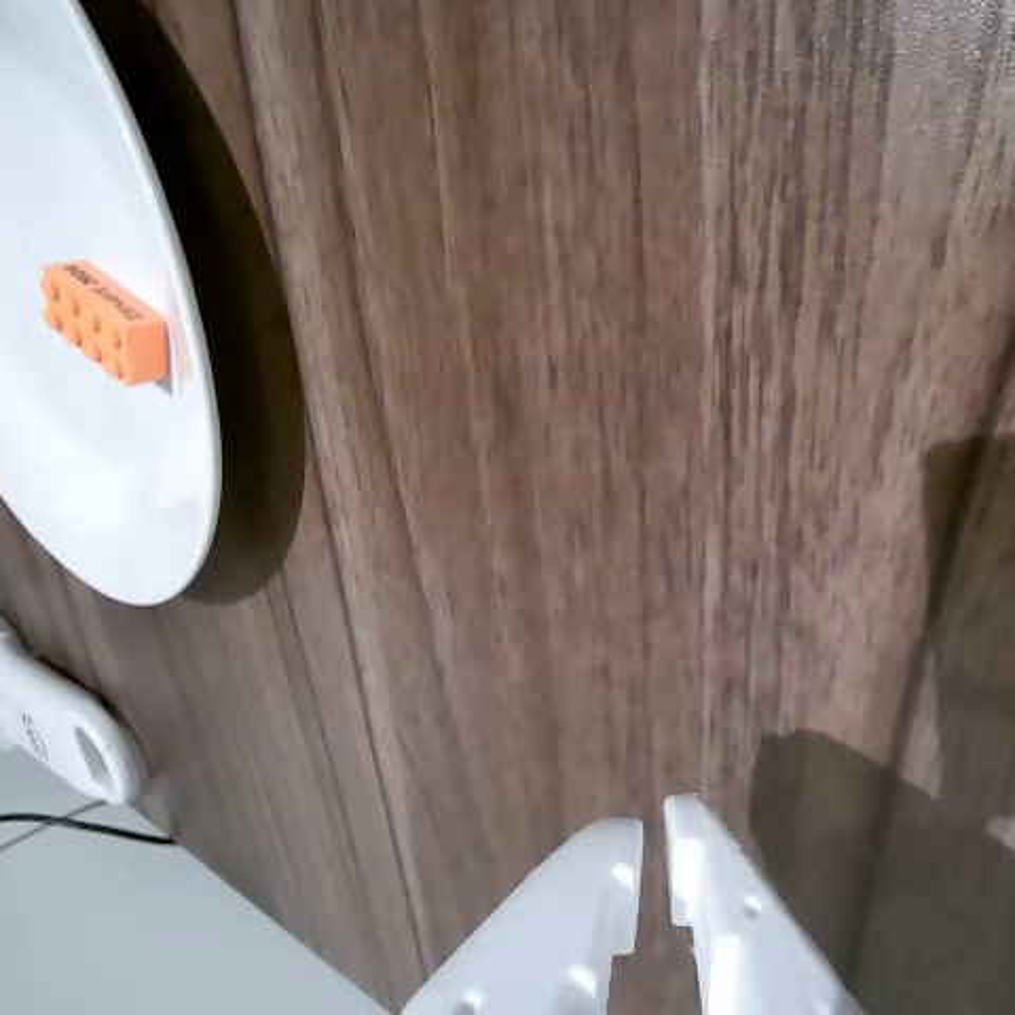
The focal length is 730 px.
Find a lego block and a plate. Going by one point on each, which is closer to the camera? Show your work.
Lego block: pixel (102, 318), depth ≈ 18.8 cm
Plate: pixel (106, 466), depth ≈ 25.1 cm
Depths: 18.8 < 25.1
Closer to the camera: lego block
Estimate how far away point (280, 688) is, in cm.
25.2
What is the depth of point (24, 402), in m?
0.268
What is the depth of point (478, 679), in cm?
18.2
